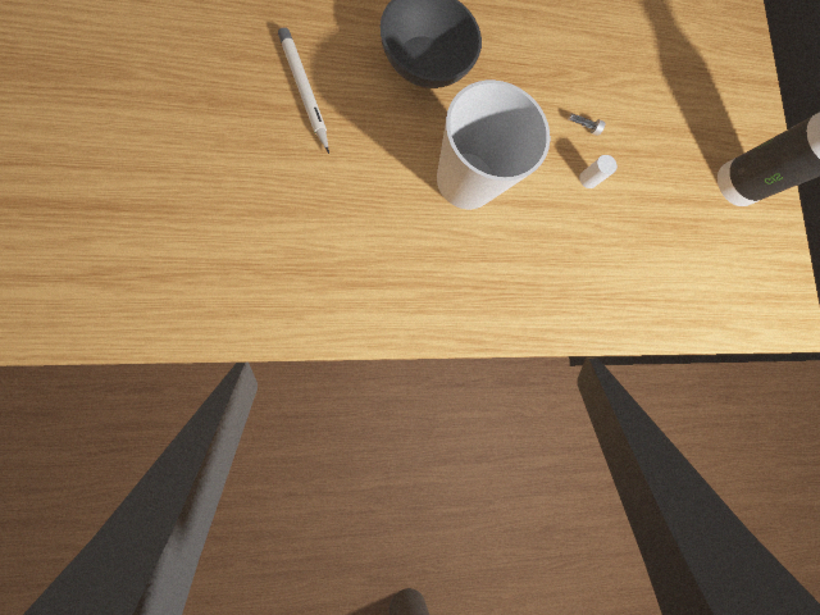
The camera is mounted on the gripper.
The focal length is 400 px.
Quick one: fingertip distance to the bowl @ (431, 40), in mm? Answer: 420 millimeters
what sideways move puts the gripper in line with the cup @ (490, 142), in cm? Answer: right by 7.5 centimeters
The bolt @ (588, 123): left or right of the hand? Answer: right
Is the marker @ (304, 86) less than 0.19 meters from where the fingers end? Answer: no
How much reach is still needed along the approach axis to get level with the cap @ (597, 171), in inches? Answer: 12.2 inches
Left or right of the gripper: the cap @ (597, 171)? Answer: right
